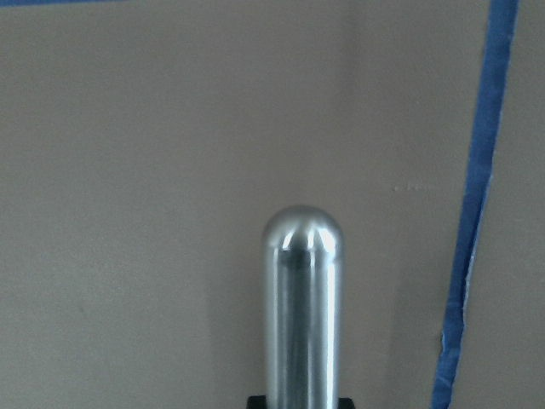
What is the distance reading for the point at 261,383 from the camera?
0.706 feet

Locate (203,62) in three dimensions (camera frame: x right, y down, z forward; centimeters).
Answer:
(-2.9, -6.1, 16.8)

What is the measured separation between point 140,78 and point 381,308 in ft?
0.503

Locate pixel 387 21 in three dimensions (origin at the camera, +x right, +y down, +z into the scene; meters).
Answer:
(0.044, -0.071, 0.152)

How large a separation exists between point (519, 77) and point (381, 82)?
0.052m

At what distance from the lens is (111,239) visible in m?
0.203

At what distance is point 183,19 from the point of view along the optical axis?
0.164 meters

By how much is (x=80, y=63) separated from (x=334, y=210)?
5.19 inches

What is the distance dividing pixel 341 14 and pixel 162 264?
0.465 feet

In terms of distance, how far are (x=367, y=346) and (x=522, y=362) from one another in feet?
0.239

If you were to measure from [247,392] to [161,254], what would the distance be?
0.299ft

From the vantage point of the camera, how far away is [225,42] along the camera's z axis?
0.164m

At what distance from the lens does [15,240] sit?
21.4cm

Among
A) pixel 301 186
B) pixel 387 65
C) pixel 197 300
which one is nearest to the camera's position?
pixel 387 65

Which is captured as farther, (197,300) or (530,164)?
(197,300)

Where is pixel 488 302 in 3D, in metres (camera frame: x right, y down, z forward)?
(0.099, 0.044, 0.181)

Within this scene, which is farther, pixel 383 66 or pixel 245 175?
pixel 245 175

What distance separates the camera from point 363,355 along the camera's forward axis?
0.201 m

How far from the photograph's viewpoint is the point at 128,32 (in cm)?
17.0

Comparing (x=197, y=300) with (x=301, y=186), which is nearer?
(x=301, y=186)

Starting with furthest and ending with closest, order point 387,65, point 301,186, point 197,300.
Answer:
point 197,300
point 301,186
point 387,65

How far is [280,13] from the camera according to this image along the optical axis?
158 mm

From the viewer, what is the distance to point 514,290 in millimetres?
177
